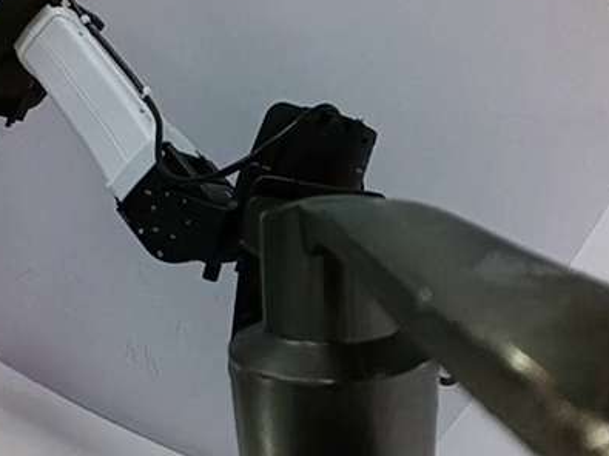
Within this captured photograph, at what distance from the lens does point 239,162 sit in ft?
1.099

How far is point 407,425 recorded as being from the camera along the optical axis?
69 mm

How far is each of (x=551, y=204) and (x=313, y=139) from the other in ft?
1.925

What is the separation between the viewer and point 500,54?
2.262 ft

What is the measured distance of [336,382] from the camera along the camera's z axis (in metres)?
0.065

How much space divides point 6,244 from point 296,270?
0.705 metres

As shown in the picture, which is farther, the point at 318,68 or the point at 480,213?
the point at 480,213

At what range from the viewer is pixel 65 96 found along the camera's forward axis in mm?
359

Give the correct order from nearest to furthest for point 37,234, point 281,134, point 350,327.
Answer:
point 350,327 → point 281,134 → point 37,234

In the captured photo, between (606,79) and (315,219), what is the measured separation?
84.6cm

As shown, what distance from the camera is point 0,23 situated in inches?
14.41

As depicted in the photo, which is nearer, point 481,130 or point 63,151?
point 63,151

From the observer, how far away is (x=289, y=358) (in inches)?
2.72

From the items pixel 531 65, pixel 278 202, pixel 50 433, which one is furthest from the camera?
pixel 531 65

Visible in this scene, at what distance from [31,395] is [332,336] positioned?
0.723 metres

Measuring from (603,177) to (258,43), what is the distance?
58.2 cm

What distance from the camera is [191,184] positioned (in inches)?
12.97

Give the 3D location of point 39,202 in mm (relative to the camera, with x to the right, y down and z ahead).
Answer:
(-350, -33, 643)

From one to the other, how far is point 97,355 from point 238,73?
0.434 m

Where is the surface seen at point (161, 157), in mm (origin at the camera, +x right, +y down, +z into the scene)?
(-92, -45, 332)

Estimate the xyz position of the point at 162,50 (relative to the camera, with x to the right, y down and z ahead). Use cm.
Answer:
(-17.8, -21.9, 62.0)

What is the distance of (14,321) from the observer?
26.58 inches

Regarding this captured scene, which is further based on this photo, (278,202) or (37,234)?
(37,234)
